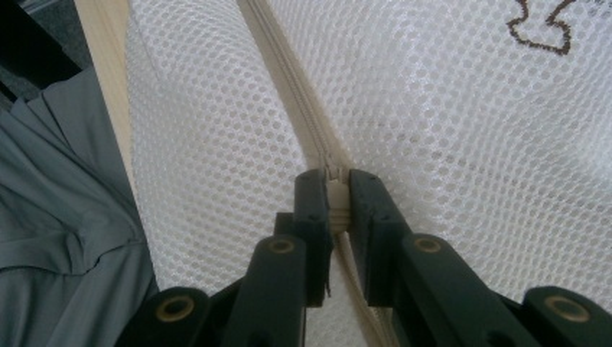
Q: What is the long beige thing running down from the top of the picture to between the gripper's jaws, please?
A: It is a zipper.
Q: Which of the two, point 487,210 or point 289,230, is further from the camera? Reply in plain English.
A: Probably point 487,210.
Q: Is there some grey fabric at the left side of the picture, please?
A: Yes, there is.
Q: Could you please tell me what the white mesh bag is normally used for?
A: Protecting clothes in the wash
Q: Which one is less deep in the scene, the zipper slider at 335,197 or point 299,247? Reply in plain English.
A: Point 299,247 is closer.
